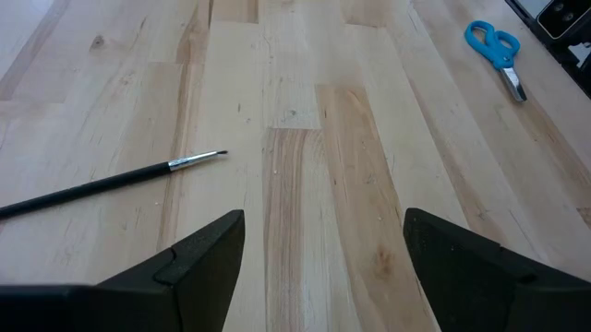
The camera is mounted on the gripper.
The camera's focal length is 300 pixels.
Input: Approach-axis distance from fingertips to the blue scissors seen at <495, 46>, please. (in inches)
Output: 8.9 inches
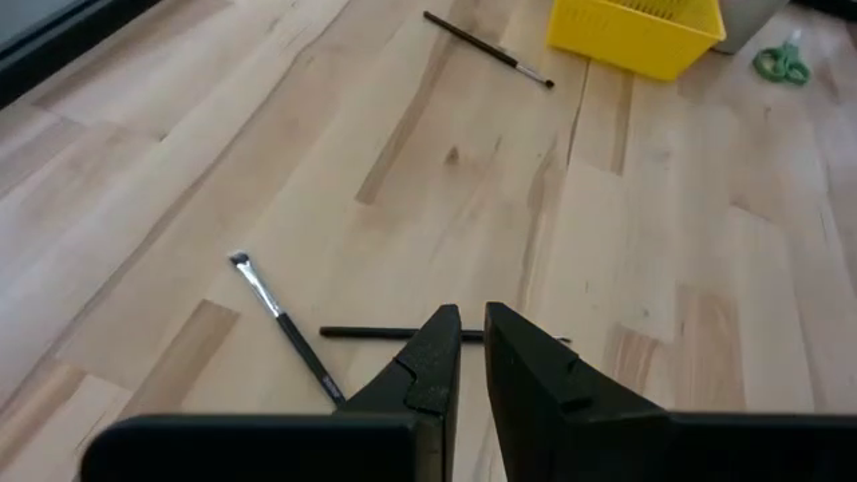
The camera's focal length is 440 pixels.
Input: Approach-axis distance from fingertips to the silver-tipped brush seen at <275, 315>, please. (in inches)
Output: 4.1 inches
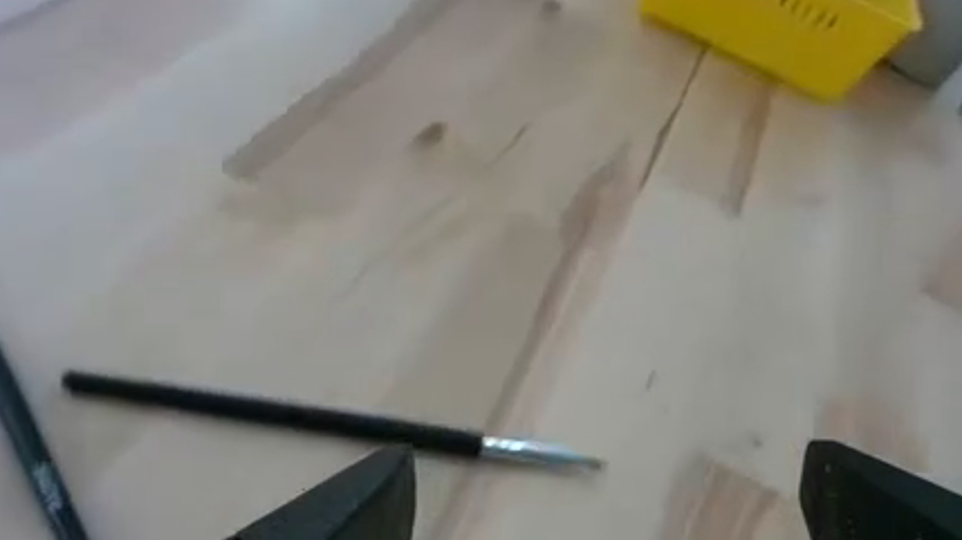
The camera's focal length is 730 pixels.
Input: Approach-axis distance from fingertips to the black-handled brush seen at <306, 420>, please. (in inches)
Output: 2.8 inches
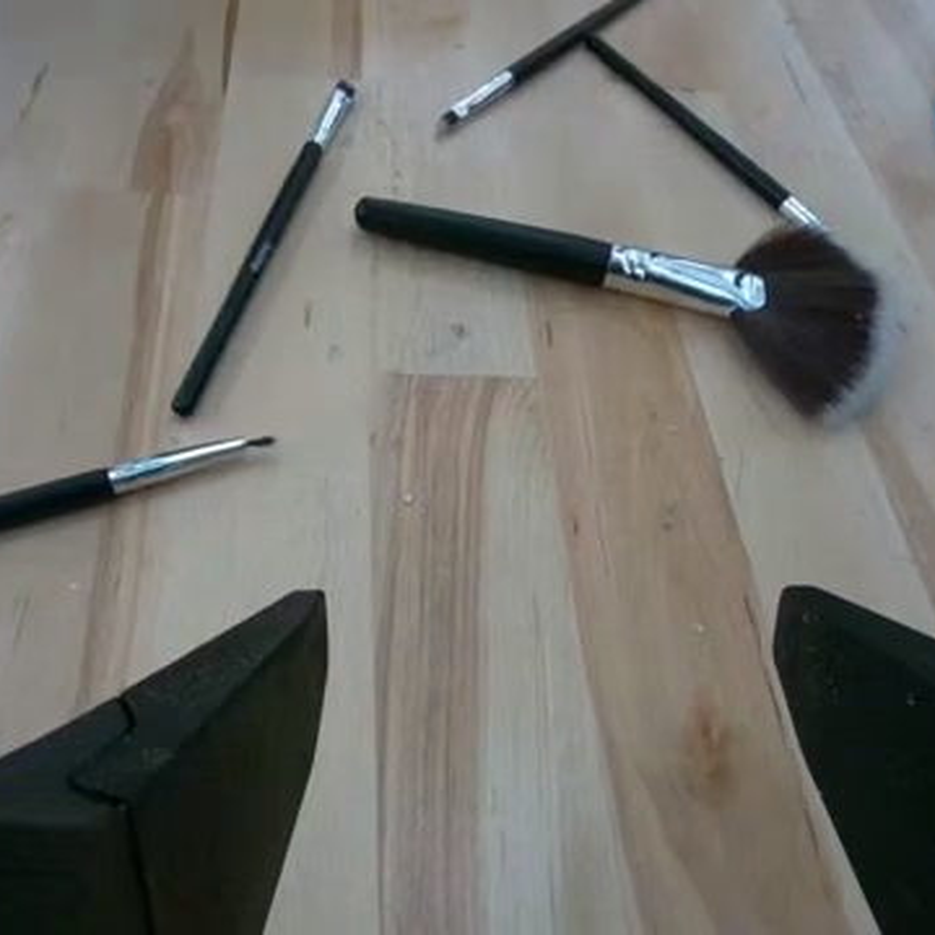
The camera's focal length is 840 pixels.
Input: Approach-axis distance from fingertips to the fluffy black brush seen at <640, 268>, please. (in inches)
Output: 5.4 inches
